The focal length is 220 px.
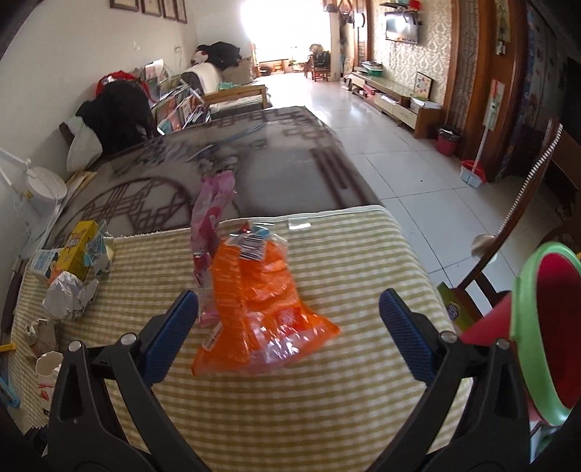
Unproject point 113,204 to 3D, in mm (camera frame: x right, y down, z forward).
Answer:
(-341, -45, 334)

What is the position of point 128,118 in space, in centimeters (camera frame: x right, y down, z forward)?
(-60.0, -40.8, 60.1)

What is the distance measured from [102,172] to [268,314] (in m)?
0.64

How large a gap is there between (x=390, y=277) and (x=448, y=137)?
86.25 inches

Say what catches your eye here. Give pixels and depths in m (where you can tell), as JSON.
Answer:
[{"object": "yellow box", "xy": [76, 247]}, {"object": "orange plastic wrapper", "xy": [258, 305], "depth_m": 0.140}, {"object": "chair", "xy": [508, 225]}, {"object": "pink wrapper", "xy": [210, 218], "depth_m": 0.196}, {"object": "dark patterned tabletop", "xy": [254, 163], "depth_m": 0.361}]

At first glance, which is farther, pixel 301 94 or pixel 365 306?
pixel 301 94

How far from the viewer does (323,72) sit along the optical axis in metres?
3.79

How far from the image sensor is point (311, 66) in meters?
3.79

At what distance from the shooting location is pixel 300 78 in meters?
4.00

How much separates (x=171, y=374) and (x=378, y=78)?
3.60 meters

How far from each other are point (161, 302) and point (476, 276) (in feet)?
2.25

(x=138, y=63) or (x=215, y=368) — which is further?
(x=138, y=63)

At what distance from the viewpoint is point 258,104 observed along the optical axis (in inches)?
65.00

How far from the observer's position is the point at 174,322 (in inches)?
3.19

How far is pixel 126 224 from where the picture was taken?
29.0 cm

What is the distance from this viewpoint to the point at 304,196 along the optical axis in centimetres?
29.2

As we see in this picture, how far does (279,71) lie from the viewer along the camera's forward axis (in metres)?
4.03
